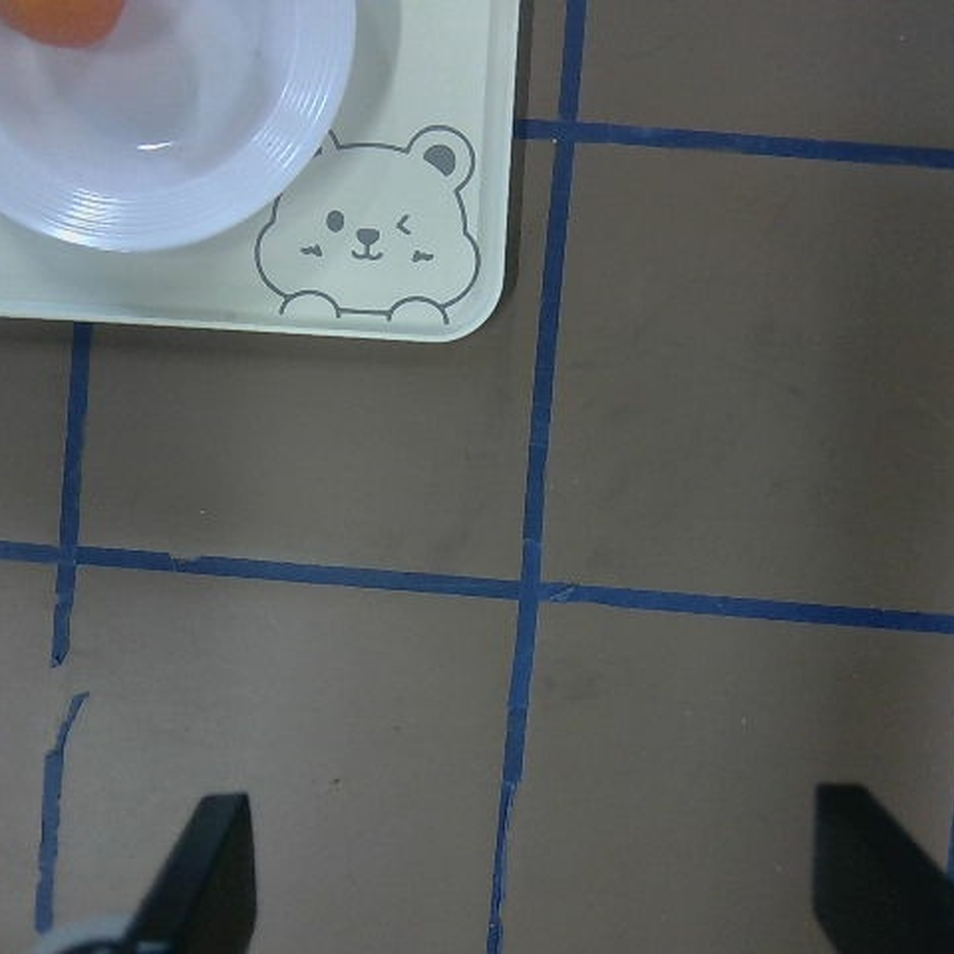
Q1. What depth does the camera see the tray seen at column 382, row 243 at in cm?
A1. Depth: 47.7 cm.

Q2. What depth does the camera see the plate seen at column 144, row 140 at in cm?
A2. Depth: 47.7 cm.

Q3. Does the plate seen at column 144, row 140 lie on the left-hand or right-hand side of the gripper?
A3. From what I can see, left.

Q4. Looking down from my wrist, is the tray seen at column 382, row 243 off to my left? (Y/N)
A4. Y

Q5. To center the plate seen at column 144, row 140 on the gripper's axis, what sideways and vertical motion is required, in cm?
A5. Go 17.6 cm to the left and 19.5 cm up.

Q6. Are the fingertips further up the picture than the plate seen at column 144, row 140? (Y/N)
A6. N.

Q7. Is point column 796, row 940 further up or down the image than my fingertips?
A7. Point column 796, row 940 is further down in the image.

